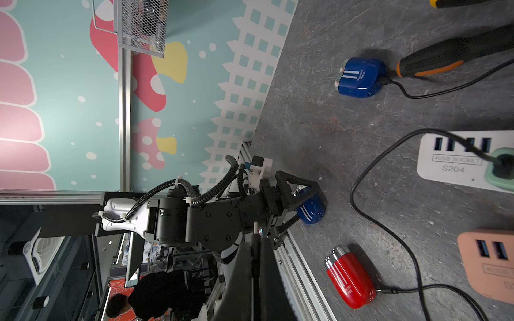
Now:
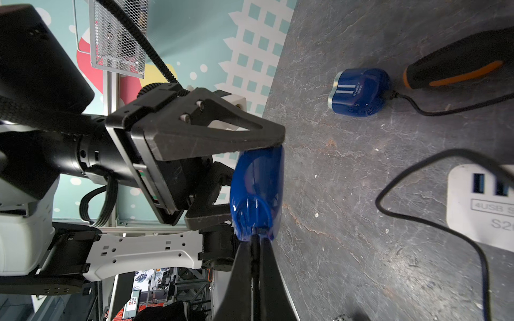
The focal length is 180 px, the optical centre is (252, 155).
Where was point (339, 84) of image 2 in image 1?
[345, 70]
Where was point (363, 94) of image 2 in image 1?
[365, 79]
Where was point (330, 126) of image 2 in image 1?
[334, 105]
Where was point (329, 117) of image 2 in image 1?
[334, 98]
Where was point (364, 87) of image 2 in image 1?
[366, 74]
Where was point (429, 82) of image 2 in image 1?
[414, 73]
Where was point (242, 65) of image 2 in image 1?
[249, 45]
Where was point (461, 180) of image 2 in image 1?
[428, 142]
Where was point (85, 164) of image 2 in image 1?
moved
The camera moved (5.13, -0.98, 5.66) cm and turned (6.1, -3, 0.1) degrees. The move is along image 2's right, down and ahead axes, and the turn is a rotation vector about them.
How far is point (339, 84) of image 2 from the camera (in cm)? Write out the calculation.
Same point in image 1: (345, 70)
Lens distortion: small, but non-square pixels can throw off triangulation
Depth ~ 24.3 cm
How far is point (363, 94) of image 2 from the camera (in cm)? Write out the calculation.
Same point in image 1: (365, 79)
Lens distortion: small, but non-square pixels can throw off triangulation
Depth ~ 21.3 cm
